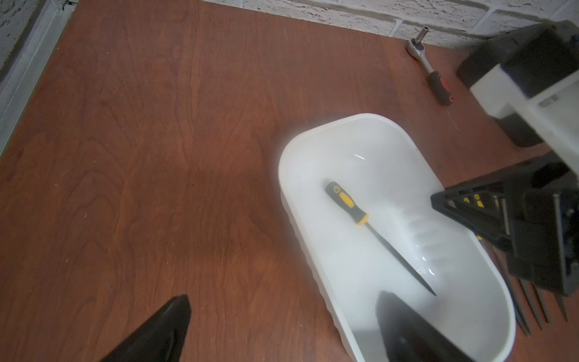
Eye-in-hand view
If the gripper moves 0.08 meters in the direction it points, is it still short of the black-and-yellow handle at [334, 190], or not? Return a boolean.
true
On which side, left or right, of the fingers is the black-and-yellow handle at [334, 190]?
right
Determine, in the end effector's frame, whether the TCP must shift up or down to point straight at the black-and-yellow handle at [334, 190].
down
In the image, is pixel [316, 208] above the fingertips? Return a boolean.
true
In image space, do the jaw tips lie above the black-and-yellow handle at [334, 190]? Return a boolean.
false
